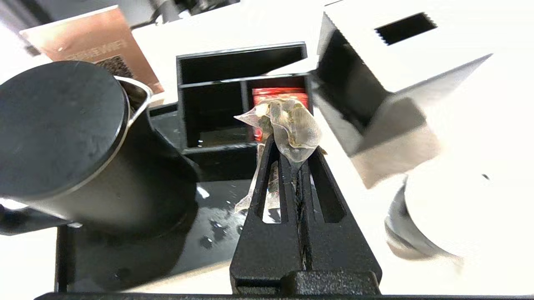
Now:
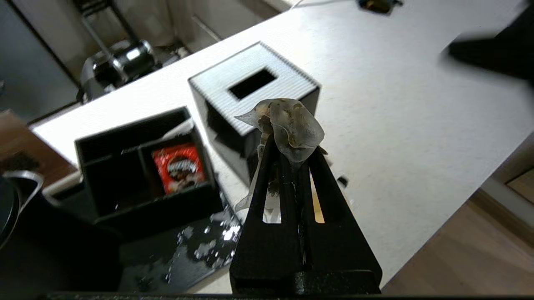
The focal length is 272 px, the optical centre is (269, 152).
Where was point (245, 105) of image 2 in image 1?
[391, 53]
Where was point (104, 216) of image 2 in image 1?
[193, 148]
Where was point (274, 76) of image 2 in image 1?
[433, 26]
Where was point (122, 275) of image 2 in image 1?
[197, 214]
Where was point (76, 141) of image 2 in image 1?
[177, 57]
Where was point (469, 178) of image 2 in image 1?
out of view
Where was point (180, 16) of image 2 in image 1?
out of view
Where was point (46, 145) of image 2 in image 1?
[143, 55]
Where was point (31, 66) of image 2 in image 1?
out of view
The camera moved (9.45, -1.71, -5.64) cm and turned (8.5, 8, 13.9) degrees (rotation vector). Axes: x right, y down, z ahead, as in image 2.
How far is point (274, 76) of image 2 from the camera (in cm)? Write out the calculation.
Match in image 1: (433, 26)
Lens distortion: small
Without the rotation = (433, 26) rotated by (-8.5, -8, -13.9) degrees = (352, 51)
Shift in x = 352 - 274 = 78 px
Pixels from centre = 352 - 269 = 83 px
Depth = (focal length · move right - pixels from centre · move ahead) / shift = (272 · 9.45 - 83 · (-5.64)) / 78 = (2570.4 - (-468.12)) / 78 = 3038.52 / 78 = 39.0 cm
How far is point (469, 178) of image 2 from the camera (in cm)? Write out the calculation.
Match in image 1: out of view, so can't triangulate
Depth ≈ 46.1 cm
